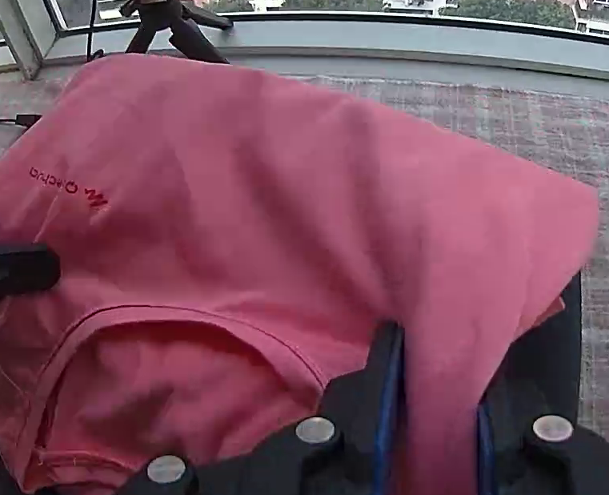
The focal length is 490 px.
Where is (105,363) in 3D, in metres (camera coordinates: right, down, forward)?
(-0.081, 0.046, 0.181)

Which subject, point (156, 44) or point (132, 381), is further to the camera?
point (156, 44)

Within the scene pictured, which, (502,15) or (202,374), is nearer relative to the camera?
(202,374)

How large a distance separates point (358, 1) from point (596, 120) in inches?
12.41

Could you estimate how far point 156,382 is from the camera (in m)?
0.178

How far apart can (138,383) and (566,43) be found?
520mm

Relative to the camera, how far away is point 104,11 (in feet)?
1.940

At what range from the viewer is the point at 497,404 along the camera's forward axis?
90mm

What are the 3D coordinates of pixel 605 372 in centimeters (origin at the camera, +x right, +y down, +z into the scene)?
(19.6, 9.0, 28.0)

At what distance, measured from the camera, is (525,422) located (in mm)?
83

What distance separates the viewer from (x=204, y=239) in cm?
18.6

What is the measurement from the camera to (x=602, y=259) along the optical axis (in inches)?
12.75

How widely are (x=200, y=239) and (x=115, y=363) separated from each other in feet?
0.196

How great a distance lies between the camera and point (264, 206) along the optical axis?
0.177m

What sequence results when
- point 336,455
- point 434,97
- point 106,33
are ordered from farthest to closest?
point 106,33
point 434,97
point 336,455

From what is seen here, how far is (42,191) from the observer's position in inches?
7.57

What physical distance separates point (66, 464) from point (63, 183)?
0.377 feet
